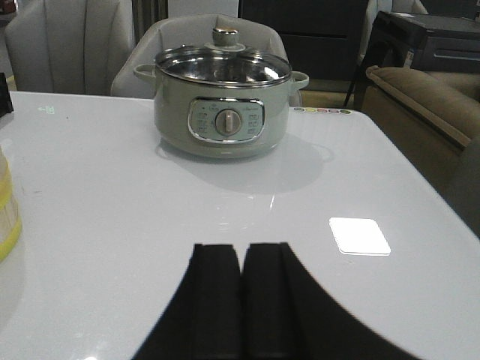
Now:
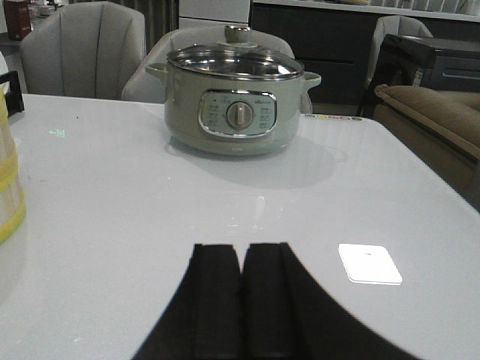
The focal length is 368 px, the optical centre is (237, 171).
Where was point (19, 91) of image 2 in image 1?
[7, 92]
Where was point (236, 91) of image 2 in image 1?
[224, 98]
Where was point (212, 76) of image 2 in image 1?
[200, 85]
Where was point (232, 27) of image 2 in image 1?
[219, 30]
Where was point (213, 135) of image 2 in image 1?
[202, 141]
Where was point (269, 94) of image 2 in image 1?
[257, 101]
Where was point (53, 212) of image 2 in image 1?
[48, 227]
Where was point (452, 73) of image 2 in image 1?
[443, 53]
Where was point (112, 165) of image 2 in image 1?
[103, 172]
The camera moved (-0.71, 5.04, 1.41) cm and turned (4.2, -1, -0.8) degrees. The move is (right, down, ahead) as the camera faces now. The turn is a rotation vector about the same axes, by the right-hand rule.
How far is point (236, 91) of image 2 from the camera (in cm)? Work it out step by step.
Same point in image 1: (224, 98)
Lens distortion: small
Corrected for the turn = (224, 98) rotated by (-4.2, 1, 0.8) degrees = (231, 126)
Disparity in y = 126 - 91 = 35 px
Pixels from centre = 126 - 171 = -45 px
Depth = (focal length × move down - pixels from centre × move ahead) / disparity = (368 × 5.04 - (-45) × 1.41) / 35 = (1854.72 - (-63.45)) / 35 = 1918.17 / 35 = 54.8 cm
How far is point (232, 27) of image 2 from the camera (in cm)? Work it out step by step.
Same point in image 1: (219, 30)
Lens distortion: small
Corrected for the turn = (219, 30) rotated by (-4.2, 1, 0.8) degrees = (228, 60)
Disparity in y = 60 - 27 = 33 px
Pixels from centre = 60 - 171 = -111 px
Depth = (focal length × move down - pixels from centre × move ahead) / disparity = (368 × 5.04 - (-111) × 1.41) / 33 = (1854.72 - (-156.51)) / 33 = 2011.23 / 33 = 60.9 cm
